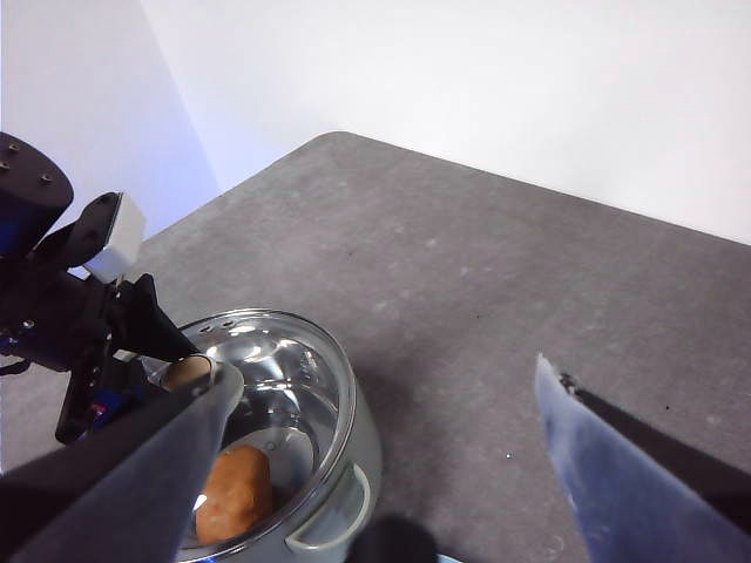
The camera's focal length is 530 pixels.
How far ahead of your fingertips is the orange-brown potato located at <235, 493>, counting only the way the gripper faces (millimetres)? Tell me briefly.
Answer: 216 mm.
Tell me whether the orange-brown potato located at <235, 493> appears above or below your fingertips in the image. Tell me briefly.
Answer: The orange-brown potato located at <235, 493> appears below the fingertips in the image.
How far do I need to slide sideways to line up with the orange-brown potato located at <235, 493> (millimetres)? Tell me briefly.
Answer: Around 118 mm left.
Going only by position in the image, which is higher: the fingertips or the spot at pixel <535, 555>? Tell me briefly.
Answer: The fingertips are higher in the image.
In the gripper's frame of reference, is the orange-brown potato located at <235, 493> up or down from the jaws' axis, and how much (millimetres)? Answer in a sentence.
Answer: It's 237 mm down in the gripper's frame.
